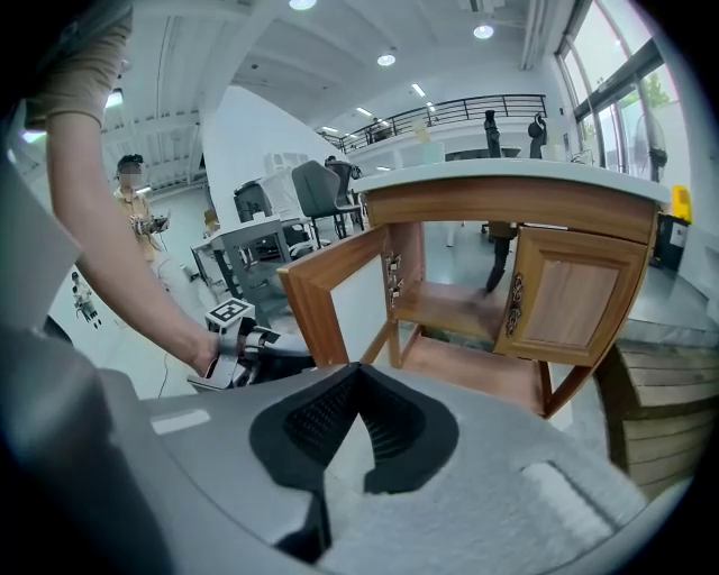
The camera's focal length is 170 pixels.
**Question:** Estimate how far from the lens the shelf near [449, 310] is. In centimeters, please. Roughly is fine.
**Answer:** Estimated at 42 cm.

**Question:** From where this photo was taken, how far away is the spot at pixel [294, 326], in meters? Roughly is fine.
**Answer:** Depth: 1.12 m.

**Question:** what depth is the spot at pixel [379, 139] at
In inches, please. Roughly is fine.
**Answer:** The camera is 204 in from the spot at pixel [379, 139].

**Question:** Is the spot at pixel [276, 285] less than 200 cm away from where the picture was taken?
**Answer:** yes

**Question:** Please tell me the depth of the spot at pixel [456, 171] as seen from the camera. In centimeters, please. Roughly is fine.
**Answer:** It's roughly 21 cm from the lens.

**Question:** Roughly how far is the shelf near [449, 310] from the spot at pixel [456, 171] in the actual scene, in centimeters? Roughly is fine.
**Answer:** I'd say 34 cm.

